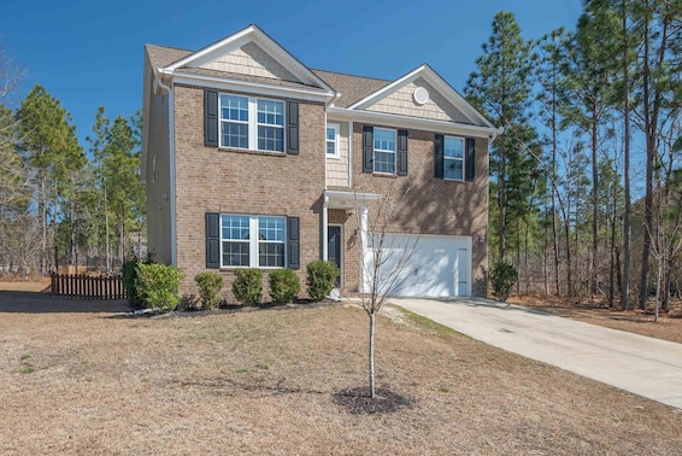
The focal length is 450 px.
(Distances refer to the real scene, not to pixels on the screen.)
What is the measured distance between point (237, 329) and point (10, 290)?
15.8 m

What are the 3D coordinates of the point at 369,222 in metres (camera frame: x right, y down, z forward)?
(0.86, -0.17, 13.79)

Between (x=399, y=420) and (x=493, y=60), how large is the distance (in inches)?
828

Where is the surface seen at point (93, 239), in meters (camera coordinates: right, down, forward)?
(-22.35, 1.02, 40.01)

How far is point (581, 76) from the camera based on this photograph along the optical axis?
714 inches

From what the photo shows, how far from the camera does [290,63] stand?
12.6 meters

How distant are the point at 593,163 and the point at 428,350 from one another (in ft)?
50.8

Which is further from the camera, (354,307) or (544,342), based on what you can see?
(354,307)

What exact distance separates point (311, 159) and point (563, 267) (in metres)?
16.8

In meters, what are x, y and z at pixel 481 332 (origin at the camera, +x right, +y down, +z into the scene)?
(3.17, 2.35, 10.27)

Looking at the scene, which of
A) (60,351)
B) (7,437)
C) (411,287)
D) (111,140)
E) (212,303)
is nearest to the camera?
(7,437)

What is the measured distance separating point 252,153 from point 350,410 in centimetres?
838

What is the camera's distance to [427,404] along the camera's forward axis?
5440 millimetres

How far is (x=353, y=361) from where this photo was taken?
707cm

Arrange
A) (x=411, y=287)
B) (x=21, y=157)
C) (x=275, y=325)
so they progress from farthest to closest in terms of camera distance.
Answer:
1. (x=21, y=157)
2. (x=411, y=287)
3. (x=275, y=325)

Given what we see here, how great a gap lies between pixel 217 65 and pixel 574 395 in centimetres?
1093

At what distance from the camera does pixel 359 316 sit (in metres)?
10.5

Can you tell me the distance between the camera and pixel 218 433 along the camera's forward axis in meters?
4.45

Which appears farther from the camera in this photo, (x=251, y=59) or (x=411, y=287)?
(x=411, y=287)

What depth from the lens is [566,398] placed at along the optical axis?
19.6 ft

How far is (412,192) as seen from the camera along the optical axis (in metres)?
15.1

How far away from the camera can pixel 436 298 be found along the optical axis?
14930 mm

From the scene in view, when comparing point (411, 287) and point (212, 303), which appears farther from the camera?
point (411, 287)
